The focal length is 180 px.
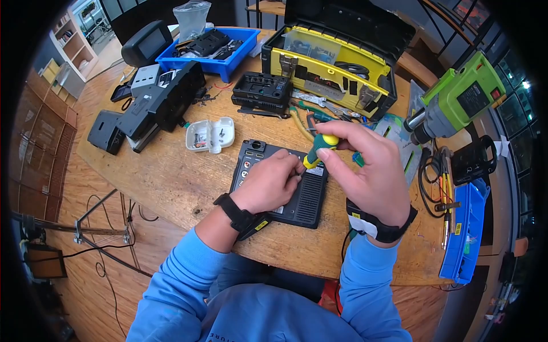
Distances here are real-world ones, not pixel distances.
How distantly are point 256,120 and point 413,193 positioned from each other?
48.7 centimetres

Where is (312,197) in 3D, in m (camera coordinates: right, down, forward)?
(0.073, 0.039, 0.343)

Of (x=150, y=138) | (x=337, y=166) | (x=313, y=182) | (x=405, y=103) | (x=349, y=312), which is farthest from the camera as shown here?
(x=405, y=103)

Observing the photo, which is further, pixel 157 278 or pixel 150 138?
pixel 150 138

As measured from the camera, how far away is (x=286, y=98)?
1.318ft

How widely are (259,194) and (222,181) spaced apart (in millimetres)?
150

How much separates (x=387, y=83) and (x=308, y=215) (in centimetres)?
43.9

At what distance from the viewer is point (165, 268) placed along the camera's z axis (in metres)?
0.219

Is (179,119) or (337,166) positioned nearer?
(337,166)

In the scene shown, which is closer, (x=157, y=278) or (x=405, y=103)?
(x=157, y=278)

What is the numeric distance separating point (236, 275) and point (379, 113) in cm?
66.1

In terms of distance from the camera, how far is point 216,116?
16.66 inches

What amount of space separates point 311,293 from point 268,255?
1.094 ft

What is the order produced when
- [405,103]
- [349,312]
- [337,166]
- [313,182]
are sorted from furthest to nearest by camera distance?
[405,103] > [313,182] > [349,312] > [337,166]

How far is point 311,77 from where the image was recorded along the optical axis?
1.266ft

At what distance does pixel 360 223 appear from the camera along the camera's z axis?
22.0cm

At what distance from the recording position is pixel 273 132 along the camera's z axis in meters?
0.417

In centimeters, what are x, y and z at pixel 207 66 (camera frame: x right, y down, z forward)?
(-18.9, -30.8, 38.7)

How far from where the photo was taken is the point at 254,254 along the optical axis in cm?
34.6

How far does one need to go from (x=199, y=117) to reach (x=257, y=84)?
17.8cm

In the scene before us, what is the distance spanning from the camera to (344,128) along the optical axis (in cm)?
17.1

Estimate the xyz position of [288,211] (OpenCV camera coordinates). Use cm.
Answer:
(2.4, 6.7, 34.6)

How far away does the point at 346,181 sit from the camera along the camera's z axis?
18.9 centimetres
